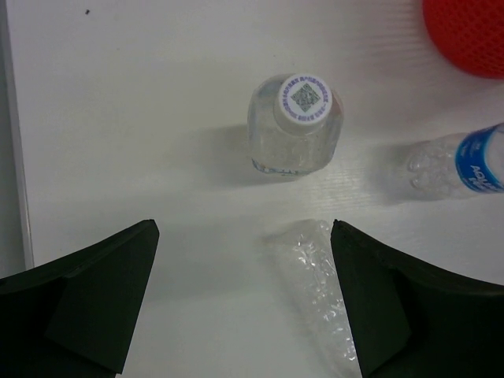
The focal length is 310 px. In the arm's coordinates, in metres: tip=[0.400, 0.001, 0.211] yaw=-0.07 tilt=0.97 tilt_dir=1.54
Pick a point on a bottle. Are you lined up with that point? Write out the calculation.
Bottle: pixel (455, 165)
Spot straight below the gripper: (258, 222)
Gap right in the picture ≈ 0.177 m
Gap up in the picture ≈ 0.049 m
Picture right, in the arm's axes = (cos(yaw), sin(yaw)) = (cos(-0.07), sin(-0.07)) = (0.998, -0.070)
Picture up, in the arm's axes = (-sin(yaw), cos(yaw)) = (0.070, 0.998)
Move = gap right × picture right + gap up × picture up = 0.177 × (0.998, -0.070) + 0.049 × (0.070, 0.998) = (0.180, 0.037) m
New position = tip + move = (0.400, 0.001) + (0.180, 0.037) = (0.580, 0.038) m
Length of the move = √(0.180² + 0.037²) = 0.184 m
Lined up (within 0.02 m)? 0.184 ≥ 0.02, so no
